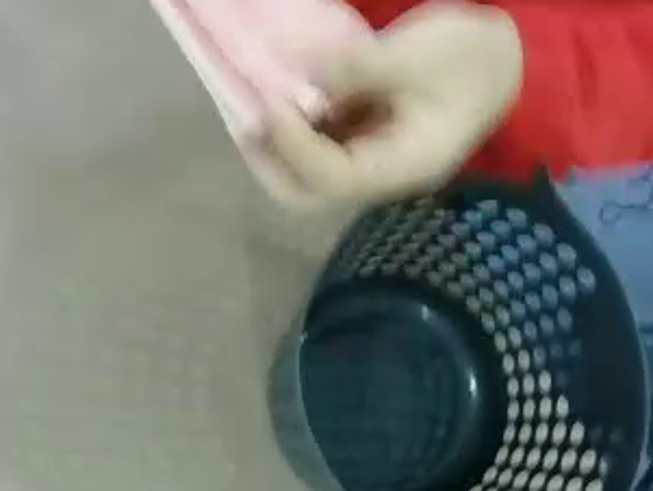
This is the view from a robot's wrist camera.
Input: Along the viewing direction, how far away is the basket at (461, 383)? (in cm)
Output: 66.0
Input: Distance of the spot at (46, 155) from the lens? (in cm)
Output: 61.3
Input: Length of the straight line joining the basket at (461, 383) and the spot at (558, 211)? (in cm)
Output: 21.5
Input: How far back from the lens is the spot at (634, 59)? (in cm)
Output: 41.9
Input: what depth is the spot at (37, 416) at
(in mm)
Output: 559
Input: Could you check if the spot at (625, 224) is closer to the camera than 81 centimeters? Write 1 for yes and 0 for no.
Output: 0
